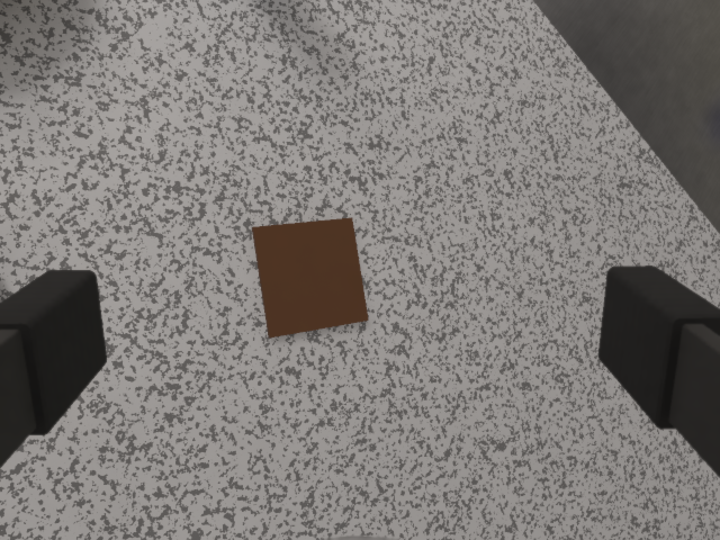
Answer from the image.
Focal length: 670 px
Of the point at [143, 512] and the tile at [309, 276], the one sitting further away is the tile at [309, 276].
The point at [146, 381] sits 37.6 cm from the camera.
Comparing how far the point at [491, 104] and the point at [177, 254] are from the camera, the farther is the point at [491, 104].
